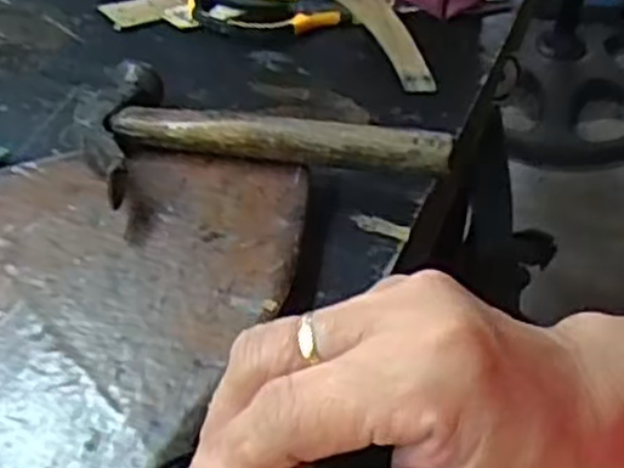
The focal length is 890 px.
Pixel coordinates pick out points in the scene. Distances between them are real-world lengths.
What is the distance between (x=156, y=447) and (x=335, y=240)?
0.141 metres

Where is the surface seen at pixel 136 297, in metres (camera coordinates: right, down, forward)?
(-0.076, 0.027, 0.395)

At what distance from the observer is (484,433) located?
8.44 inches

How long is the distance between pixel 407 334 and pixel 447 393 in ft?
0.059

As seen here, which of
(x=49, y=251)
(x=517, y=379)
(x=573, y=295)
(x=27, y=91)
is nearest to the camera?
(x=517, y=379)

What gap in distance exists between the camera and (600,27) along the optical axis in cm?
168.2

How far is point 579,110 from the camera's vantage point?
1569mm

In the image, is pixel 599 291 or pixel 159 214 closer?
pixel 159 214

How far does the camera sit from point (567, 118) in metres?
1.563

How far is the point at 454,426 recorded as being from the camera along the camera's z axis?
212 mm

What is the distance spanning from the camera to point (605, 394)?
0.796 ft

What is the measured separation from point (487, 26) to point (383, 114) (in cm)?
11.3

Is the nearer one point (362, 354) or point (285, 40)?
point (362, 354)

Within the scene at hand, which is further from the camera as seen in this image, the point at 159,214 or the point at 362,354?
the point at 159,214

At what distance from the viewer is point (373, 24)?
1.805 feet

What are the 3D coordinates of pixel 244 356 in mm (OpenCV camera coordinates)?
(-17, 32, 237)

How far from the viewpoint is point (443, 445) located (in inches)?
8.49

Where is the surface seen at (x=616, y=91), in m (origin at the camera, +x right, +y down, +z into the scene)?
(0.568, -0.265, 1.600)

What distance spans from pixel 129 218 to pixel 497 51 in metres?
0.258

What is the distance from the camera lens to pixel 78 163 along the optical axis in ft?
1.476

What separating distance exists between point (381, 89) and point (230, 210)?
0.469 ft

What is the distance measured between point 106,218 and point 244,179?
6.7cm

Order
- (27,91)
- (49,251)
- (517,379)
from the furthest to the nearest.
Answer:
(27,91)
(49,251)
(517,379)
